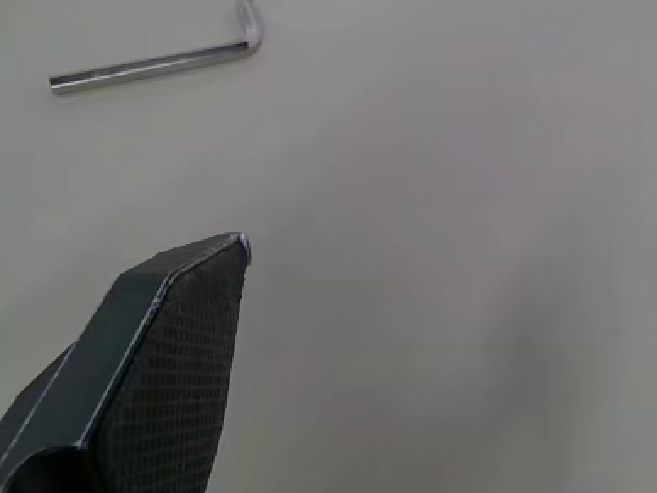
- Work out whether the point at (227,283) or the point at (236,51) is the more distant one.
- Measured from the camera, the farther of the point at (227,283) and the point at (236,51) is the point at (236,51).
- Less than 2.9 inches from the camera: is that where the point at (518,480) is? (yes/no)
- No.
- What distance is there between the point at (483,339) and the point at (518,480)?
- The segment joining the point at (483,339) and the point at (518,480) has a length of 1.3 inches.
- Find which of the point at (483,339) and the point at (121,310) lies farther from the camera.
- Seen from the camera, of the point at (483,339) and the point at (121,310) the further one is the point at (483,339).
- Give the 3D distance separating the point at (112,422) and the point at (121,310).
- The vector from the point at (112,422) to the point at (121,310) has a length of 0.6 inches.
